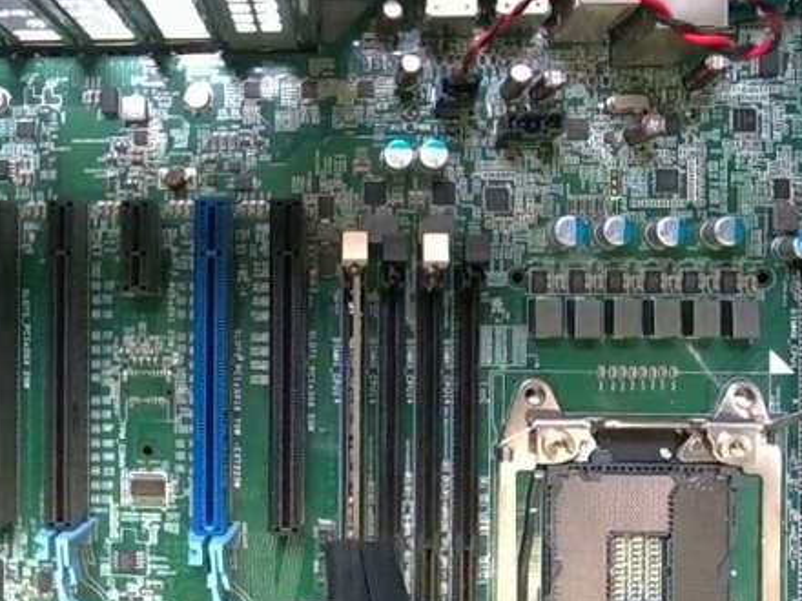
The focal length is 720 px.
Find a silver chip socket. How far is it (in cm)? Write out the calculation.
Pixel: (635, 534)
Opposite edges: (546, 569), (721, 571)
Size in the image = √((721 − 546)² + (571 − 569)²) = 175 px
Actual size ≈ 4.7 cm
Distance from the camera = focal length × actual size / size in the image = 720 × 4.7 / 175 = 19.3 cm
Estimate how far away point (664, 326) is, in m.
0.19
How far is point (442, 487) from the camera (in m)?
0.20
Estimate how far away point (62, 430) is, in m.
0.20
